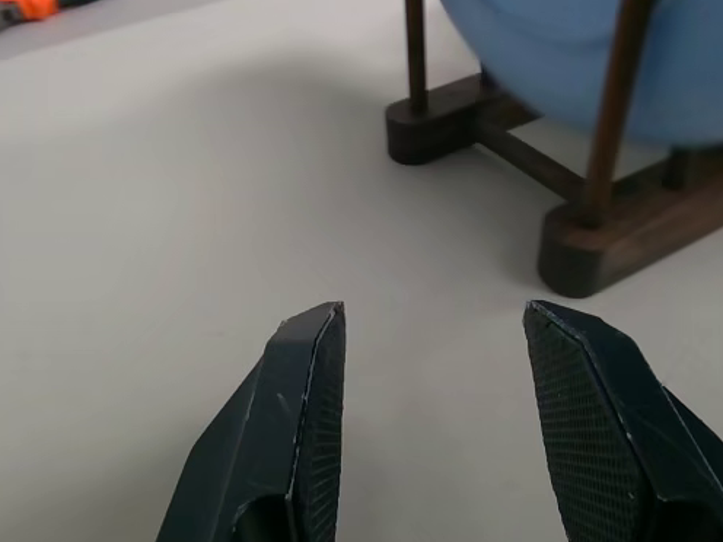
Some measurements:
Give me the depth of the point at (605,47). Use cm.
14.5 cm
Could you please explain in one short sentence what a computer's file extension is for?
A file extension indicates the file's type, which helps the computer choose a program to open it.
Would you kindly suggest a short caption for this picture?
Gripper approaching a dark wooden rack
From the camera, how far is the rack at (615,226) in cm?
17.1 cm
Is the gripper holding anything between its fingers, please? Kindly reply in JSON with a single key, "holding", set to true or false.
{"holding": false}
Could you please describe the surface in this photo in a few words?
A plain, pale, smooth surface
